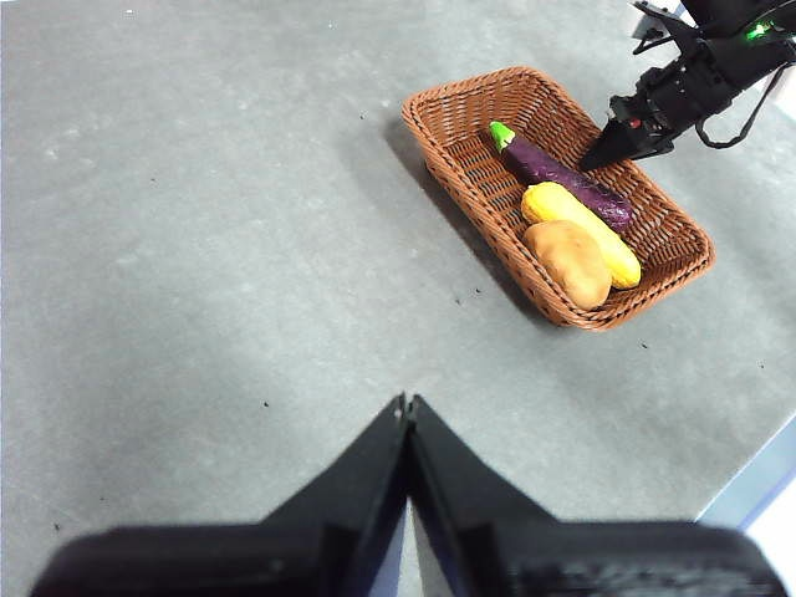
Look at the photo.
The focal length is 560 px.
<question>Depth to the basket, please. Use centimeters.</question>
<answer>Around 58.6 centimeters.</answer>
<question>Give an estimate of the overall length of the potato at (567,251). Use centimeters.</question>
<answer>Around 8.6 centimeters.</answer>
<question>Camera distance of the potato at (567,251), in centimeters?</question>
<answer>Around 48.1 centimeters.</answer>
